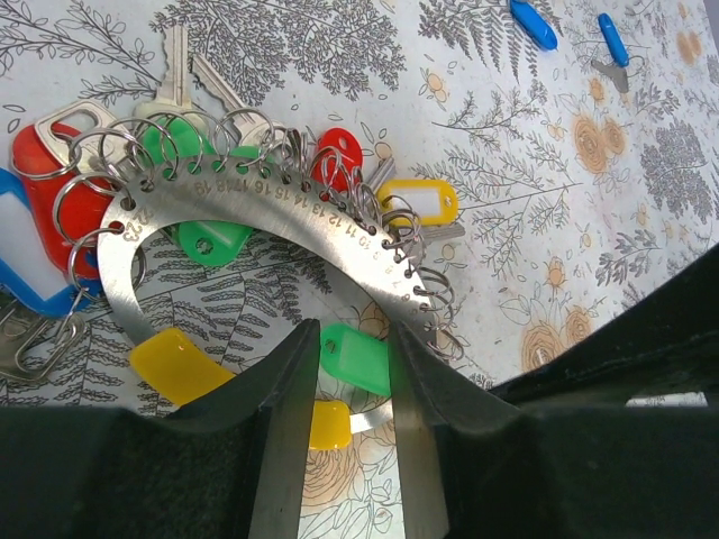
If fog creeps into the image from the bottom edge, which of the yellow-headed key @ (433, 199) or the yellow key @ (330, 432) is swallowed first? The yellow key
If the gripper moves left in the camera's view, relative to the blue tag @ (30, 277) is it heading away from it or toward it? Toward it
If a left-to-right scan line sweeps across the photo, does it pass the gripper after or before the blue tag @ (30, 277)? After
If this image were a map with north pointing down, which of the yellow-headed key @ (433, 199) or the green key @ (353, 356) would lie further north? The green key
